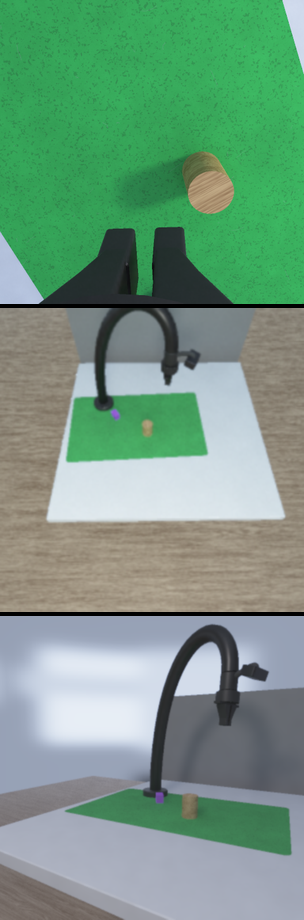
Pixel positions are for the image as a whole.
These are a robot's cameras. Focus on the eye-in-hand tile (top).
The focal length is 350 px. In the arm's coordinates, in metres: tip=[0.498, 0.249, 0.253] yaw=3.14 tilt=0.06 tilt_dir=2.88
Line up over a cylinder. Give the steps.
Cylinder: pixel (207, 183)
Where the gripper would land: (148, 115)
Offset right in the image ≈ 0.049 m
Offset up in the image ≈ -0.052 m
Image right, in the arm's axes = (cos(yaw), sin(yaw)) = (cos(3.14), sin(3.14)) = (-1.000, 0.002)
Image up, in the arm's axes = (-sin(yaw), cos(yaw)) = (-0.002, -1.000)
Move = offset right · image right + offset up · image up = 0.049 · (-1.000, 0.002) + (-0.052) · (-0.002, -1.000) = (-0.049, 0.052) m
Goal = tip + move = (0.498, 0.249) + (-0.049, 0.052) = (0.449, 0.301) m
Distance to move = √((-0.049)² + 0.052²) = 0.071 m
Lined up to begin with (within 0.02 m)? 0.071 ≥ 0.02, so no
